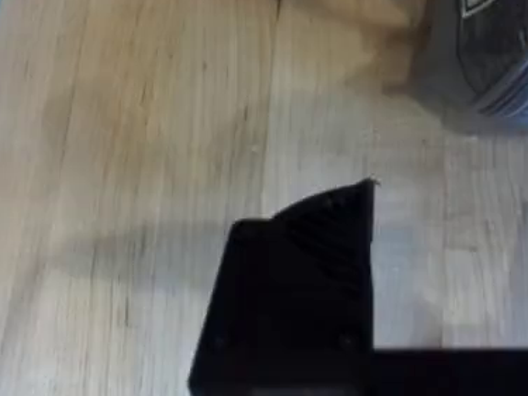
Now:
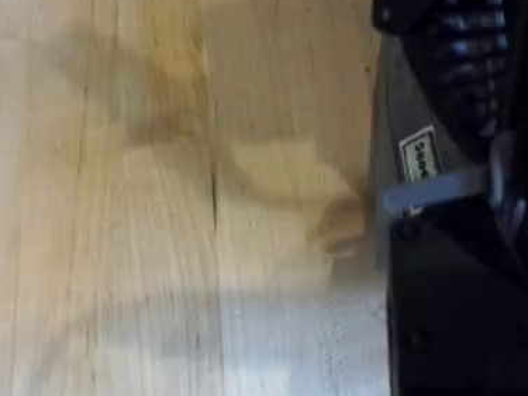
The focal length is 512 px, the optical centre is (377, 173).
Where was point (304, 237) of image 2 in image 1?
[360, 47]
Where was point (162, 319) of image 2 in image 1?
[216, 87]
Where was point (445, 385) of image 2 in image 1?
on the gripper
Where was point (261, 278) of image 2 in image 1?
[313, 73]
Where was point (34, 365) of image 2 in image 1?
[92, 100]
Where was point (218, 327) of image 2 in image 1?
[267, 107]
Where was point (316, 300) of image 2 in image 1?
[361, 105]
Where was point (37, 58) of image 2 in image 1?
out of view
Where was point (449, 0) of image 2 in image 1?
out of view
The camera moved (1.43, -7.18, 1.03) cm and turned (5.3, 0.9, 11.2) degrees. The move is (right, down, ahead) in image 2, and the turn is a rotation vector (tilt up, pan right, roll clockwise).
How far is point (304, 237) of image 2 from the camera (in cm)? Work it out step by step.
Same point in image 1: (360, 47)
Lens distortion: small
Corrected for the turn = (360, 47) rotated by (-5.3, -0.9, -11.2) degrees = (333, 102)
Parallax in y = 102 − 237 = -135 px
Pixels from centre = 102 − 173 = -71 px
Depth = (focal length × move down − pixels from centre × move ahead) ÷ parallax = (512 × (-7.18) − (-71) × 1.03) ÷ (-135) = (-3676.16 − (-73.13)) ÷ (-135) = -3603.03 ÷ (-135) = 26.7 cm
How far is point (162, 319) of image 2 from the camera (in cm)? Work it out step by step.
Same point in image 1: (216, 87)
Lens distortion: small
Corrected for the turn = (216, 87) rotated by (-5.3, -0.9, -11.2) degrees = (200, 168)
Parallax in y = 168 − 319 = -151 px
Pixels from centre = 168 − 173 = -5 px
Depth = (focal length × move down − pixels from centre × move ahead) ÷ parallax = (512 × (-7.18) − (-5) × 1.03) ÷ (-151) = (-3676.16 − (-5.15)) ÷ (-151) = -3671.01 ÷ (-151) = 24.3 cm
